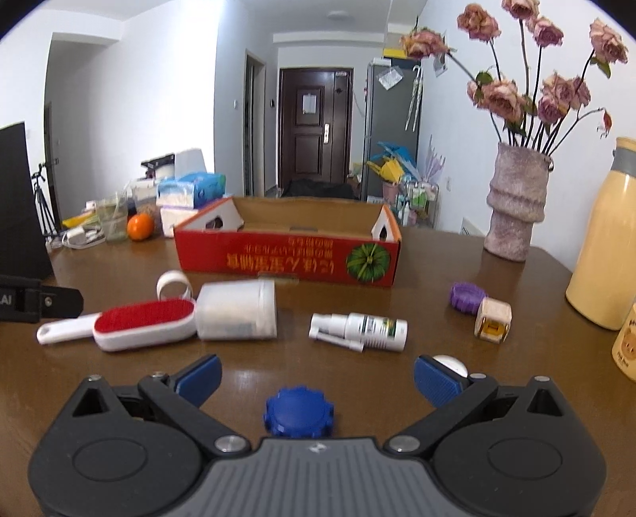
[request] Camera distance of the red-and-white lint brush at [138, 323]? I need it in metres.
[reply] In camera coordinates, the red-and-white lint brush at [138, 323] has a depth of 0.264 metres.
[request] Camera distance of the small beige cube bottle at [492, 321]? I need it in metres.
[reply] In camera coordinates, the small beige cube bottle at [492, 321] has a depth of 0.292 metres.
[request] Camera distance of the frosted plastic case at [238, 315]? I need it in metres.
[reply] In camera coordinates, the frosted plastic case at [238, 315] has a depth of 0.282 metres.
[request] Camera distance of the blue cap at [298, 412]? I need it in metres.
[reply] In camera coordinates, the blue cap at [298, 412] has a depth of 0.181 metres.
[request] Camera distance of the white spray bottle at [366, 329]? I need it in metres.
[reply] In camera coordinates, the white spray bottle at [366, 329] has a depth of 0.281 metres.
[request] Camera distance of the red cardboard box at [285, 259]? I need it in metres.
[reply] In camera coordinates, the red cardboard box at [285, 259] has a depth of 0.397 metres.
